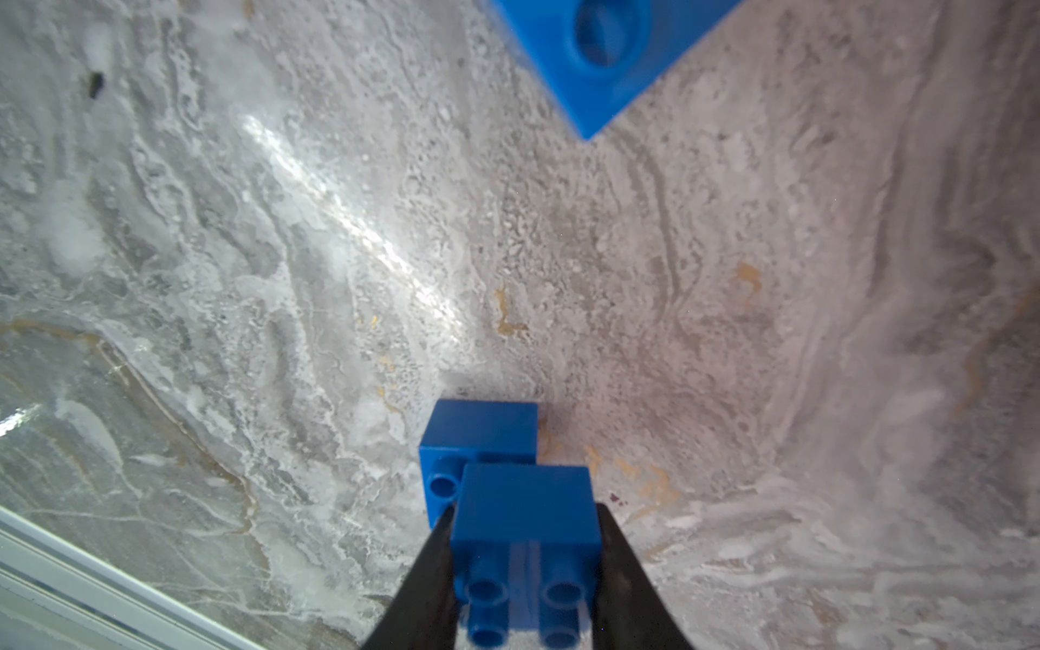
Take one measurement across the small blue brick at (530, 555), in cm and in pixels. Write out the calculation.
Physical size ≈ 2.9 cm
Edges: (452, 554), (599, 556)
Size in pixels = √((599 - 452)² + (556 - 554)²) = 147 px
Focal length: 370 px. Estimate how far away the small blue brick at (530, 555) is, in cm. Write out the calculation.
Distance = focal length × physical size / size in pixels = 370 × 2.9 / 147 = 7.3 cm
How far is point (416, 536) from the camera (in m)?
0.141
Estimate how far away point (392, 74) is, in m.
0.079
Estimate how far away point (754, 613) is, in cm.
15.0
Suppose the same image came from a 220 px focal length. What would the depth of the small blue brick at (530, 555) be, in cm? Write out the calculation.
Distance = focal length × physical size / size in pixels = 220 × 2.9 / 147 = 4.3 cm
